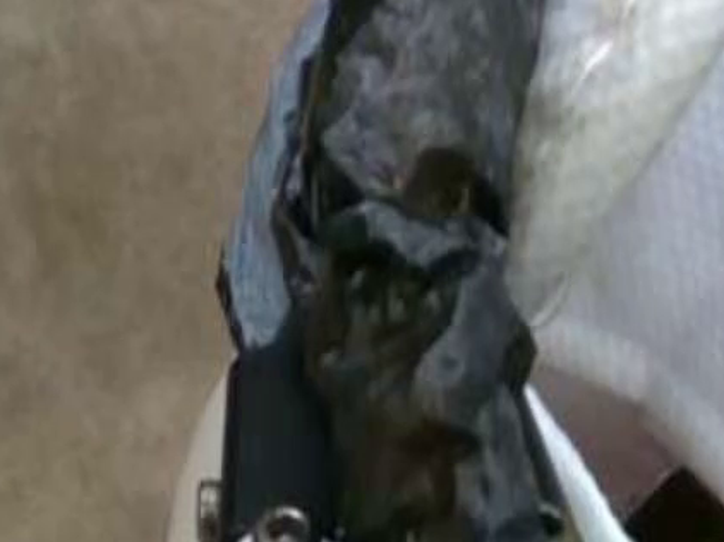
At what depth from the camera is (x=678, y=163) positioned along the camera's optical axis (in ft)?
0.59

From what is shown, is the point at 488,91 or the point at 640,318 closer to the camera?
the point at 488,91

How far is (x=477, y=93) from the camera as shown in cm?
10.0

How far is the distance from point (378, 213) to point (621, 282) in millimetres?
113

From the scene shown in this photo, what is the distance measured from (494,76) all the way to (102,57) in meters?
0.48

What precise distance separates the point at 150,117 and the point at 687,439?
0.41m

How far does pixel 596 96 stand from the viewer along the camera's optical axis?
0.12m

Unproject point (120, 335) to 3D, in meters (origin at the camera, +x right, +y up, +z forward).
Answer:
(-0.138, -0.027, 0.469)

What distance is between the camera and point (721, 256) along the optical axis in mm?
180

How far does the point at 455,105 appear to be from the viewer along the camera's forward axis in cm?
9.9

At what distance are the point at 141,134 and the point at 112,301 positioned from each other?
0.09 metres

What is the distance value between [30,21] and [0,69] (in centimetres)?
3.5

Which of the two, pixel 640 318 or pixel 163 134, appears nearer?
pixel 640 318

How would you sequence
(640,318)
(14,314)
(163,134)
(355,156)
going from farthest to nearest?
1. (163,134)
2. (14,314)
3. (640,318)
4. (355,156)

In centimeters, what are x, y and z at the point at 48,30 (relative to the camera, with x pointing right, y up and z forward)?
(-20.2, 11.7, 53.0)

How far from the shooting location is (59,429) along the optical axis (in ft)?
1.43

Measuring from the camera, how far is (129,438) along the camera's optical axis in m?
0.45

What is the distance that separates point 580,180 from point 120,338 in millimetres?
388

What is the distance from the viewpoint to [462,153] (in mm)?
99

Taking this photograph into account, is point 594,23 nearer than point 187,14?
Yes

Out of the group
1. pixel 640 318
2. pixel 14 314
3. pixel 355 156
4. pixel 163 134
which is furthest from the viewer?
pixel 163 134

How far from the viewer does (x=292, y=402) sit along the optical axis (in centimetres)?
10.7

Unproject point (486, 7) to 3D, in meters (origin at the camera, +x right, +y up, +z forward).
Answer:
(0.014, 0.023, 0.102)
